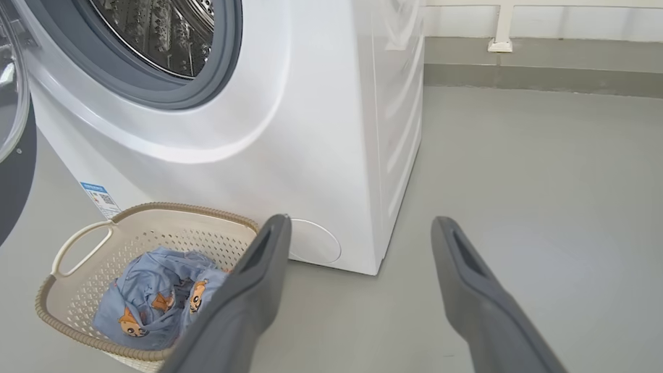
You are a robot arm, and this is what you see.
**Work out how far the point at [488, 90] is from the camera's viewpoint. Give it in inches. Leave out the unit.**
40.4

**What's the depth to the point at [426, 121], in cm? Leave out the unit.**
93.1

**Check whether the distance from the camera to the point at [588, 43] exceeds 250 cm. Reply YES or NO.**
NO

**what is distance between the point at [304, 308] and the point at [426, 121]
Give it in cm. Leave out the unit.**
59.1

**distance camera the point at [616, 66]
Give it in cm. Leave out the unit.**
89.1

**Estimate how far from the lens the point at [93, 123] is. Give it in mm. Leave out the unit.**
552

